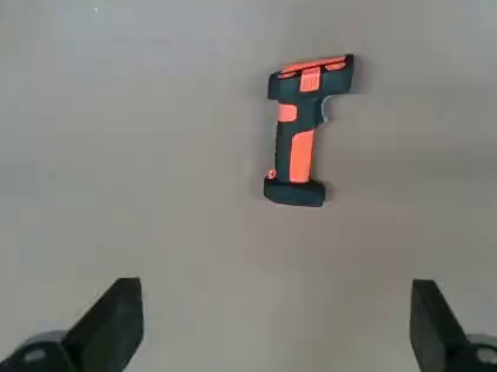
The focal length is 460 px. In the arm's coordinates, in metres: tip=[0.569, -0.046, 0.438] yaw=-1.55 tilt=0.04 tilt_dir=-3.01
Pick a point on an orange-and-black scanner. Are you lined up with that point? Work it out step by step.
Orange-and-black scanner: at (299, 87)
Going straight down, the gripper lands at: (300, 122)
Error right in the image ≈ -0.001 m
Error up in the image ≈ 0.043 m
Image right, in the arm's axes = (cos(yaw), sin(yaw)) = (cos(-1.55), sin(-1.55)) = (0.021, -1.000)
Image up, in the arm's axes = (-sin(yaw), cos(yaw)) = (1.000, 0.021)
Move = error right × image right + error up × image up = -0.001 × (0.021, -1.000) + 0.043 × (1.000, 0.021) = (0.043, 0.002) m
New position = tip + move = (0.569, -0.046) + (0.043, 0.002) = (0.612, -0.044) m
Distance to move = √(0.043² + 0.002²) = 0.043 m
Lined up (within 0.02 m)? 0.043 ≥ 0.02, so no
